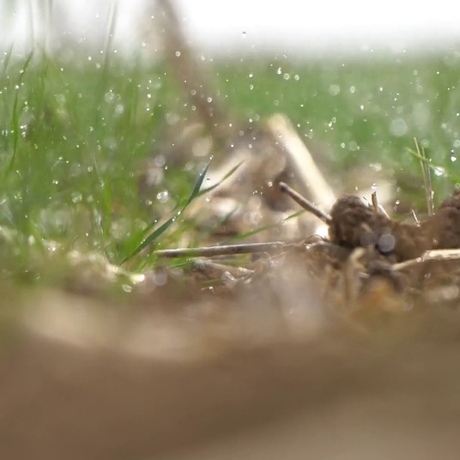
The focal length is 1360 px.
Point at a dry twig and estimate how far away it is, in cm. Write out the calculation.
Position in the image: (220, 250)
Endpoints: (155, 255), (288, 244)
Size in the image = sqrt((288 - 155)^2 + (255 - 244)^2) = 133 px
Actual size ≈ 7.1 cm
Depth = focal length * actual size / size in the image = 1360 * 7.1 / 133 = 72.6 cm
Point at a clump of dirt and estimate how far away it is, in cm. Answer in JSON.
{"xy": [435, 230], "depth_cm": 65.9}
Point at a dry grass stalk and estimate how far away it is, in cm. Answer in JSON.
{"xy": [19, 238], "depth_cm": 63.5}
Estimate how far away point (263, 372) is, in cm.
43.6
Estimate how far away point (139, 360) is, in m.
0.447
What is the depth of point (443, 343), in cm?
44.2
